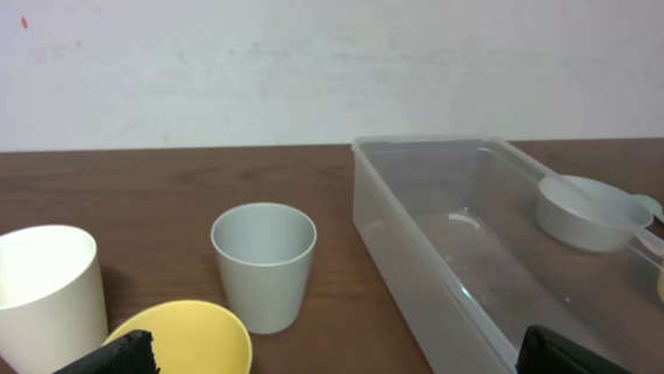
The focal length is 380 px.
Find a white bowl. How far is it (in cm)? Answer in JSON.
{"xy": [576, 219], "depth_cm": 33.9}
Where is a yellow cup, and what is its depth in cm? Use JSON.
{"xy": [200, 334], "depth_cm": 22.7}
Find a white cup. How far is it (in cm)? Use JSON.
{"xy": [61, 319], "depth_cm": 23.1}
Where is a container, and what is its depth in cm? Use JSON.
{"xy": [484, 278], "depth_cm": 38.3}
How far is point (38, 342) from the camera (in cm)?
23.0
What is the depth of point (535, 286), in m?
0.379
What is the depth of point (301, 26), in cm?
52.1
